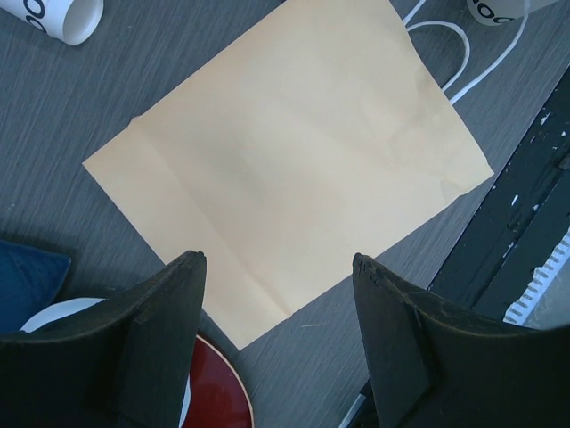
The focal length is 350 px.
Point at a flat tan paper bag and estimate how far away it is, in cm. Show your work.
Position in the image: (285, 152)
Edge pixels: (155, 252), (423, 64)
Apparent span = √((423 − 155)² + (252 − 64)²) = 327 px
Actual span ≈ 26.6 cm
Distance = focal length × actual span ÷ apparent span = 350 × 26.6 ÷ 327 = 28.5 cm
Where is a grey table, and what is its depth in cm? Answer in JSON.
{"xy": [71, 107], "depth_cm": 38.1}
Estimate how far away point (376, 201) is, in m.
0.291
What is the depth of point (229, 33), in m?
0.370
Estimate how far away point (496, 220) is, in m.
0.406
